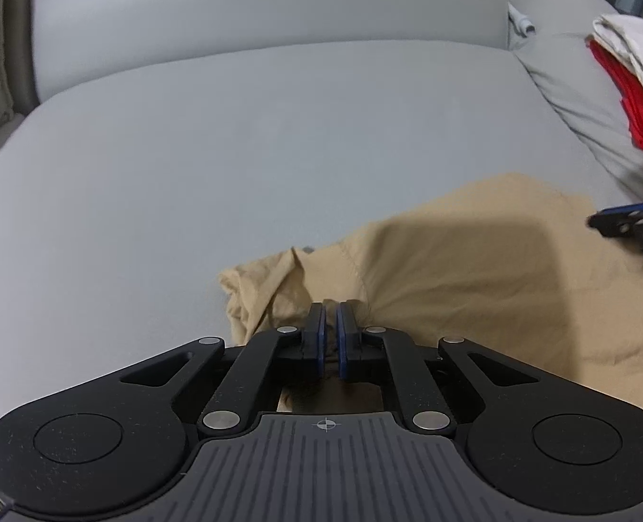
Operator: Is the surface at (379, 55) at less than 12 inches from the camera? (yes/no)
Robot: No.
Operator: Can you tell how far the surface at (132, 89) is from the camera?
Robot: 16.1 inches.
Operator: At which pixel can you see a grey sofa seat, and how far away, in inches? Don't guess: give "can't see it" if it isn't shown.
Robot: (228, 151), 12.1 inches
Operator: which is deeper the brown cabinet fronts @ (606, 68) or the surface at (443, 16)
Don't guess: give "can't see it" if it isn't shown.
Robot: can't see it
